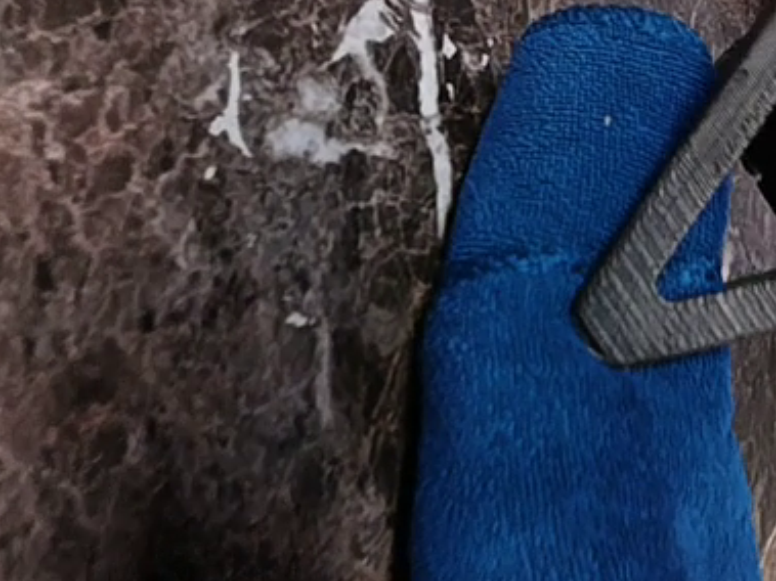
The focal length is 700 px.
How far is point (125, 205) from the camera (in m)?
0.095
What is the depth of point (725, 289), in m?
0.113
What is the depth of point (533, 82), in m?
0.126
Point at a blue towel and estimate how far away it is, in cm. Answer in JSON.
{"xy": [582, 522], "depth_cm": 9.9}
